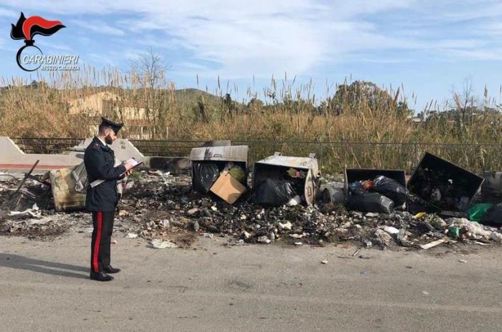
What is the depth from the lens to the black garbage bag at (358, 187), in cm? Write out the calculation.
Edges: (348, 191), (367, 191)
Real size across the view ≈ 36.3 cm
Size in pixels = 367 - 348 = 19 px
Focal length ≈ 410 px
Distance = focal length * real size / size in pixels = 410 * 36.3 / 19 = 783.3 cm
